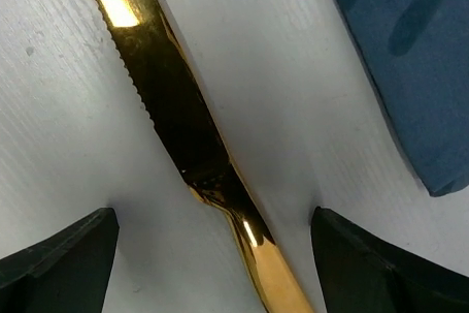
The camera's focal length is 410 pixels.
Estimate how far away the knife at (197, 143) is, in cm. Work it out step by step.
Physical span: about 1.8 cm
Edges: (171, 157), (219, 133)
Span in pixels = sqrt((219 - 171)^2 + (157 - 133)^2) = 54 px
Depth = focal length * physical span / span in pixels = 410 * 1.8 / 54 = 13.7 cm
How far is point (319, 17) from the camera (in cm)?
12.0
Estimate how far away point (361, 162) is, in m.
0.14
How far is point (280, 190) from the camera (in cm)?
14.3
